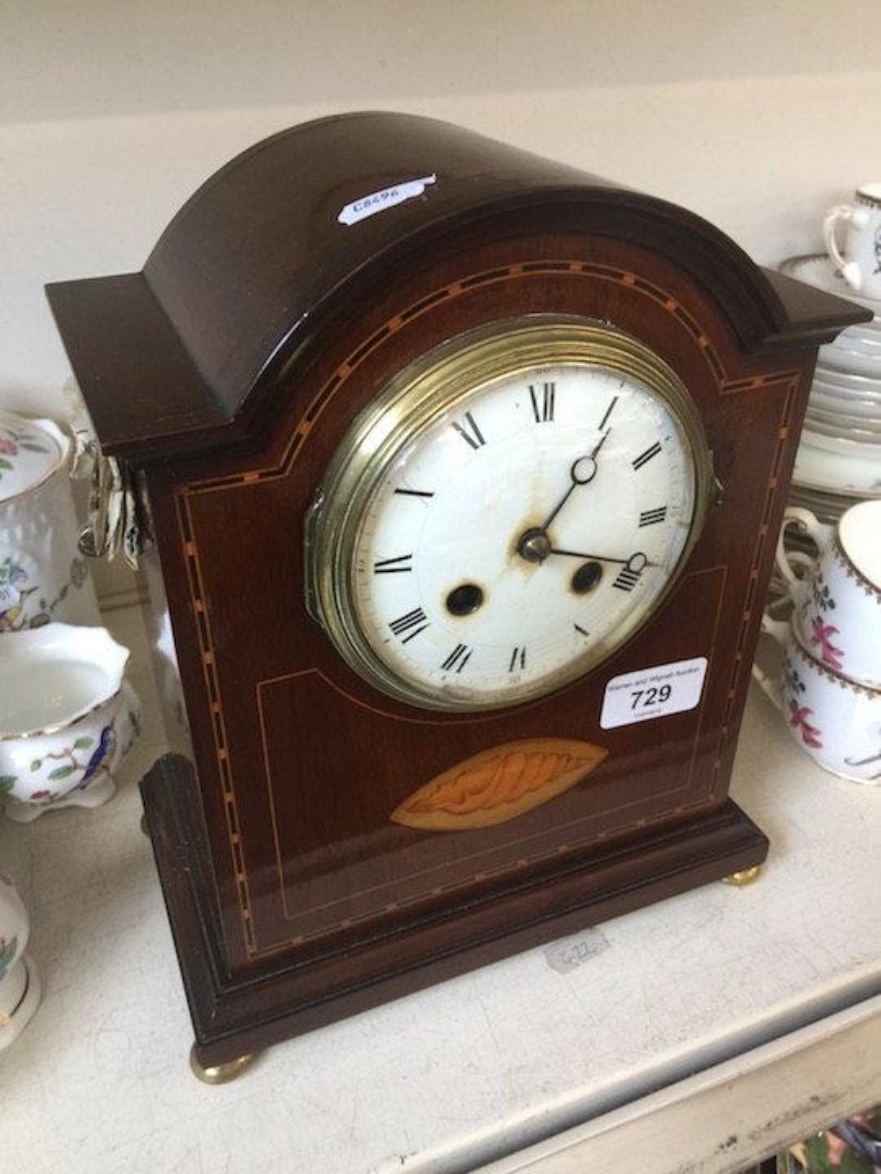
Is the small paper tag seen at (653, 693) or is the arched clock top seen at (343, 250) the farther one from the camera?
The small paper tag

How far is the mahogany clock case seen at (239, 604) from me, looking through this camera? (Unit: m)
Approximately 0.476 m

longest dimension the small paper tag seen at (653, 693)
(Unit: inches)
Approximately 1.6 in

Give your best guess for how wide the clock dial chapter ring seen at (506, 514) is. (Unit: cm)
Approximately 13.1 cm

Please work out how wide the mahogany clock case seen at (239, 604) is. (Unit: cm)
Approximately 19.9 cm

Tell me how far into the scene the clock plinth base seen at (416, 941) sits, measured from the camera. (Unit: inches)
Approximately 22.0 in

